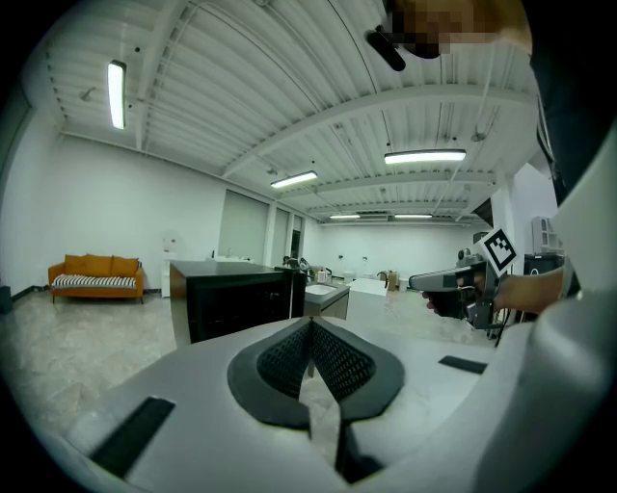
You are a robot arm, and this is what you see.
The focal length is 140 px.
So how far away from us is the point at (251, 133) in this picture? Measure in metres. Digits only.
1.884

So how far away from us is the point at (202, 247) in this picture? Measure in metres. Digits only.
2.814

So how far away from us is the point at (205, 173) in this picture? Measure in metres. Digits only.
2.738

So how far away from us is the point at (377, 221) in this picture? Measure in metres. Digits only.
4.839

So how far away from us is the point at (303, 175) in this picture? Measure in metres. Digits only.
2.585

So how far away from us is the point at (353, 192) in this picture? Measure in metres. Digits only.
3.845

